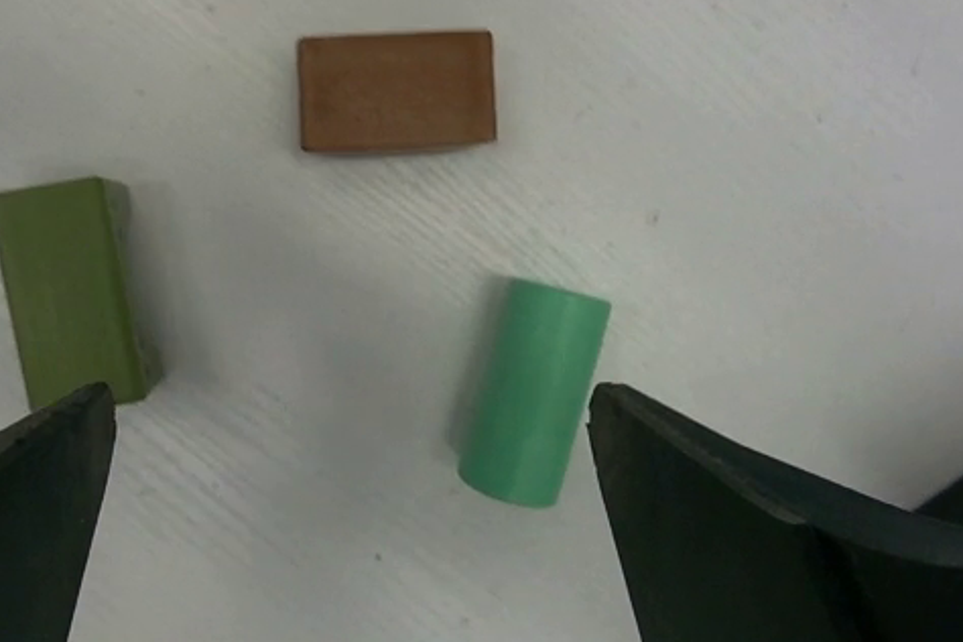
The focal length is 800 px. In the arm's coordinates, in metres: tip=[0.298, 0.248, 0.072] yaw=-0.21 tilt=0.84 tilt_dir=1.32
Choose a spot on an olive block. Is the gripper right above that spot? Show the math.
Olive block: pixel (72, 289)
Going straight down, the gripper lands at: (350, 339)
Gap right in the image ~ -0.069 m
Gap up in the image ~ 0.016 m
Image right, in the arm's axes = (cos(yaw), sin(yaw)) = (cos(-0.21), sin(-0.21)) = (0.978, -0.208)
Image up, in the arm's axes = (-sin(yaw), cos(yaw)) = (0.208, 0.978)
Move = gap right * image right + gap up * image up = -0.069 * (0.978, -0.208) + 0.016 * (0.208, 0.978) = (-0.064, 0.030) m
Target = tip + move = (0.298, 0.248) + (-0.064, 0.030) = (0.234, 0.278) m
Distance to move = sqrt((-0.064)**2 + 0.030**2) = 0.071 m
Lined up (within 0.02 m)? 0.071 >= 0.02, so no
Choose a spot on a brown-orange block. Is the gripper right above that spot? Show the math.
Brown-orange block: pixel (397, 92)
Going straight down, the gripper lands at: (350, 339)
Gap right in the image ~ 0.012 m
Gap up in the image ~ 0.065 m
Image right, in the arm's axes = (cos(yaw), sin(yaw)) = (cos(-0.21), sin(-0.21)) = (0.978, -0.208)
Image up, in the arm's axes = (-sin(yaw), cos(yaw)) = (0.208, 0.978)
Move = gap right * image right + gap up * image up = 0.012 * (0.978, -0.208) + 0.065 * (0.208, 0.978) = (0.025, 0.061) m
Target = tip + move = (0.298, 0.248) + (0.025, 0.061) = (0.323, 0.309) m
Distance to move = sqrt(0.025**2 + 0.061**2) = 0.066 m
Lined up (within 0.02 m)? 0.066 >= 0.02, so no
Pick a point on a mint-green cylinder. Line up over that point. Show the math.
Mint-green cylinder: pixel (531, 391)
Going straight down, the gripper lands at: (350, 339)
Gap right in the image ~ 0.046 m
Gap up in the image ~ -0.012 m
Image right, in the arm's axes = (cos(yaw), sin(yaw)) = (cos(-0.21), sin(-0.21)) = (0.978, -0.208)
Image up, in the arm's axes = (-sin(yaw), cos(yaw)) = (0.208, 0.978)
Move = gap right * image right + gap up * image up = 0.046 * (0.978, -0.208) + (-0.012) * (0.208, 0.978) = (0.042, -0.021) m
Target = tip + move = (0.298, 0.248) + (0.042, -0.021) = (0.340, 0.227) m
Distance to move = sqrt(0.042**2 + (-0.021)**2) = 0.047 m
Lined up already (within 0.02 m)? 0.047 >= 0.02, so no
